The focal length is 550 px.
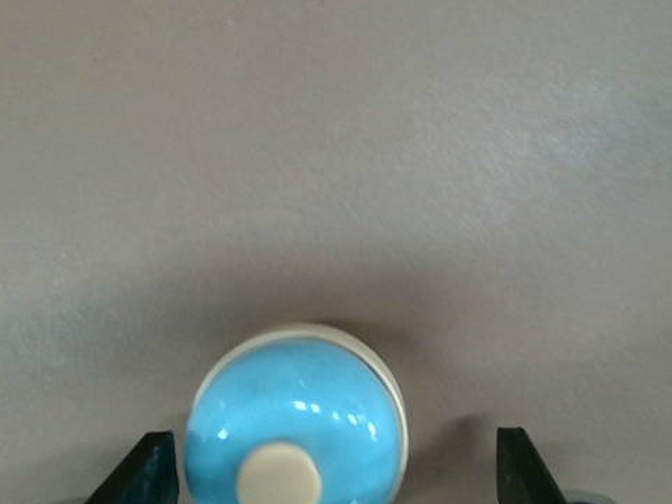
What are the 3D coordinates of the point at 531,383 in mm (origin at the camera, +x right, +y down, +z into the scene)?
(59, 40, 162)

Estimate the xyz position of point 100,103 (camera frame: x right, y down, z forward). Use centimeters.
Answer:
(-7.4, -4.7, 17.6)

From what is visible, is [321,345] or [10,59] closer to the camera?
[321,345]

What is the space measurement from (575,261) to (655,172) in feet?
0.12

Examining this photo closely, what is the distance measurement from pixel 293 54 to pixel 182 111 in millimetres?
39

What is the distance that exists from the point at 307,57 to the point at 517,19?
6.5cm

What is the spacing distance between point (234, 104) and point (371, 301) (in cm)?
7.4

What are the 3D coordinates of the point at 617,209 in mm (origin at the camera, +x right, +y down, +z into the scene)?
(85, -13, 158)

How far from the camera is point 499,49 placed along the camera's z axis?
0.528 feet

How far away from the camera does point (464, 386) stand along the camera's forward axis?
16.5cm

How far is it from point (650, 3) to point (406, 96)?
7.8cm

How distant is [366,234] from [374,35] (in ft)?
0.20

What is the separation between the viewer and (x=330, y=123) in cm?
16.7

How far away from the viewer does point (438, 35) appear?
0.535ft

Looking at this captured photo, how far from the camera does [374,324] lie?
0.550ft

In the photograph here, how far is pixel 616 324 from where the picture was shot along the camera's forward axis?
6.24 inches

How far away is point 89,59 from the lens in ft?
0.58

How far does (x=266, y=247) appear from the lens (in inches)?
6.72

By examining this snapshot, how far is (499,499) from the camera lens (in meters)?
0.14

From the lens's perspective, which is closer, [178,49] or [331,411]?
[331,411]

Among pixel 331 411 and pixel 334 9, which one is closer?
pixel 331 411
